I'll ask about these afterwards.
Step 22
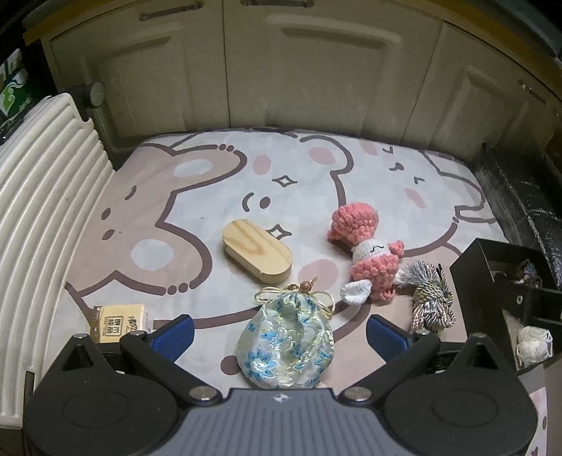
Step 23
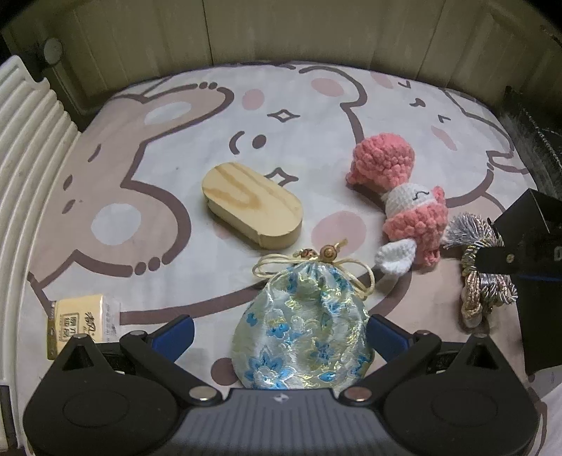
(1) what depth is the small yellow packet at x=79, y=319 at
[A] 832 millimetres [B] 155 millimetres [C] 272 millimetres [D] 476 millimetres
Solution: B
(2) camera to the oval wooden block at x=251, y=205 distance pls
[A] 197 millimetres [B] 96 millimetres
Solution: A
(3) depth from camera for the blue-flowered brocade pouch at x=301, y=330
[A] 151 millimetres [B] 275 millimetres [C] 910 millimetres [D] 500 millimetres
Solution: A
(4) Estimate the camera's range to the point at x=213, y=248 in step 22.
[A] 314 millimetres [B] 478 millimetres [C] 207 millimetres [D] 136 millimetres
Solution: A
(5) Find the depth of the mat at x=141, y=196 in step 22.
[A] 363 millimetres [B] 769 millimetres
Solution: A
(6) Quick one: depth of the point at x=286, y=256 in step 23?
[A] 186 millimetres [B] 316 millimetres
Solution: A
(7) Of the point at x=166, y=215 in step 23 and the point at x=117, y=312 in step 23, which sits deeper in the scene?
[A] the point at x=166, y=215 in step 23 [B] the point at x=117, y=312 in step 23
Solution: A
